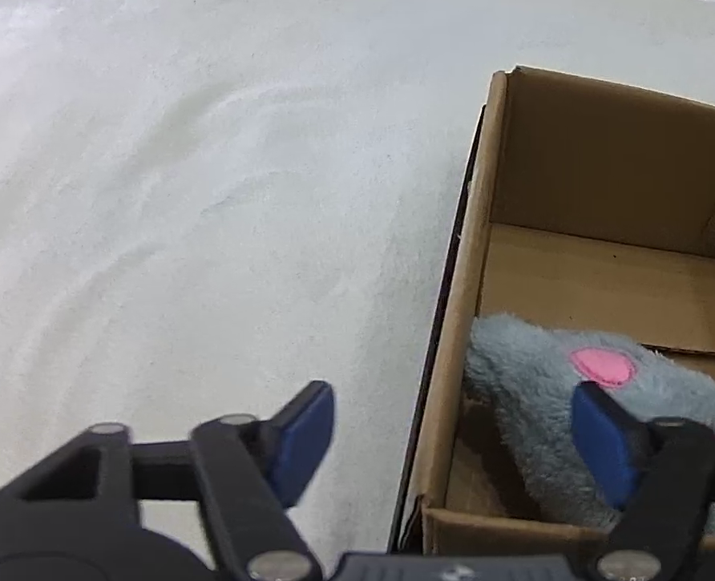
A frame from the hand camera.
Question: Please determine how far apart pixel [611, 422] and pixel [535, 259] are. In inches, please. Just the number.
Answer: 7.5

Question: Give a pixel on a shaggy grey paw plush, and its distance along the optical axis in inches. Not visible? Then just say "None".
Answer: [543, 382], 6.9 inches

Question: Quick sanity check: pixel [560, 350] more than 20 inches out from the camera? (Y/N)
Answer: N

